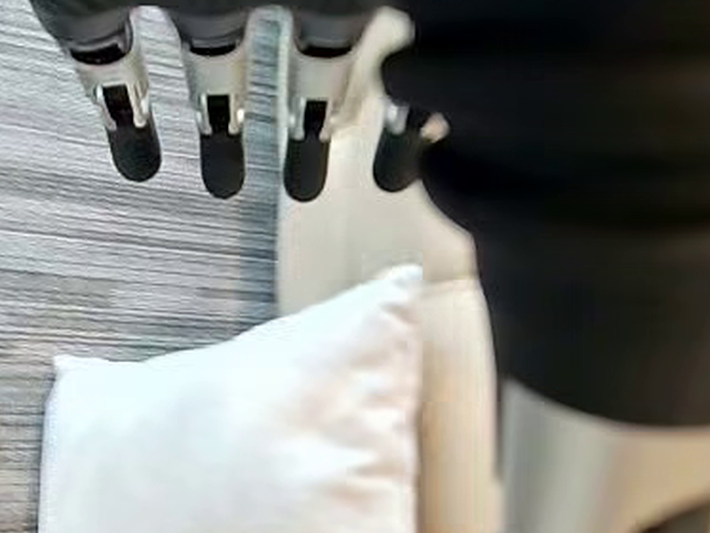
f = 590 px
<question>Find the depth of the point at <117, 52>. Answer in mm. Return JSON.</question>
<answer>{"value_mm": 130}</answer>
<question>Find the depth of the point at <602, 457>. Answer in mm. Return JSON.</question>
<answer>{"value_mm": 65}</answer>
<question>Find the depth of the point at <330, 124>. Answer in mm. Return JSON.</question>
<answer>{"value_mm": 171}</answer>
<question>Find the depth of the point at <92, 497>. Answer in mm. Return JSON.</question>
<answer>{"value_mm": 487}</answer>
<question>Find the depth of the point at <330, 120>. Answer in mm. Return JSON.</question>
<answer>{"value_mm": 170}</answer>
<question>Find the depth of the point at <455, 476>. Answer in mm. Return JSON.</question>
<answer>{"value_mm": 366}</answer>
